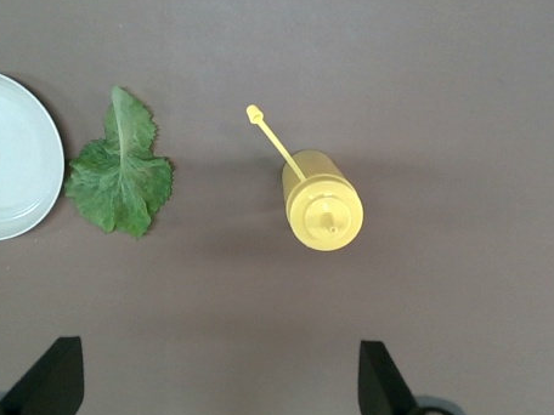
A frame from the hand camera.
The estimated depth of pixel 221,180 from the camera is 21.7 inches.
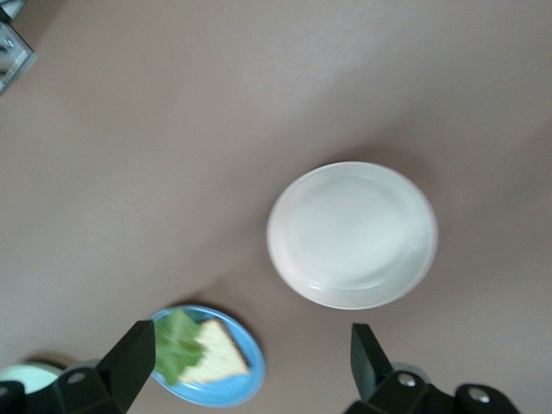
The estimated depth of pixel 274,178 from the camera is 16.6 inches.
